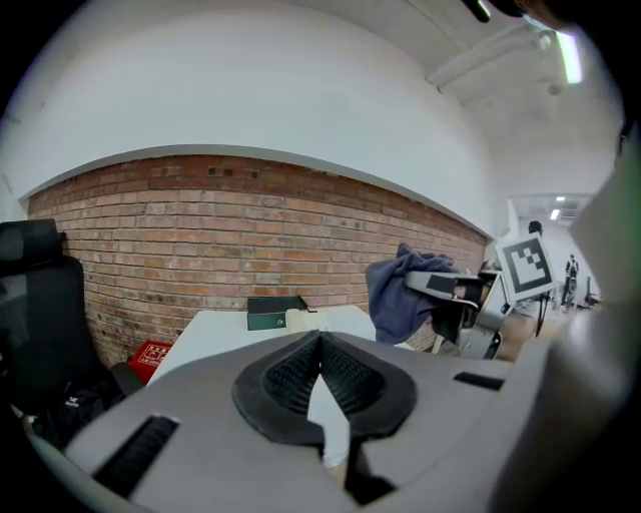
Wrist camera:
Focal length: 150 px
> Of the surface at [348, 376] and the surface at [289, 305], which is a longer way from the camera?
The surface at [289, 305] is the more distant one.
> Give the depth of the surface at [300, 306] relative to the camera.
Maybe 63.5 centimetres.
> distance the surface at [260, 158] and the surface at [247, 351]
They're about 70.7 centimetres apart.
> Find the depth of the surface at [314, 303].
About 76.9 centimetres.
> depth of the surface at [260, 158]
Around 55.6 centimetres.
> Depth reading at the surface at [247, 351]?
Looks like 7.2 centimetres.
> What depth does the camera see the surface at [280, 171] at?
About 63.6 centimetres.
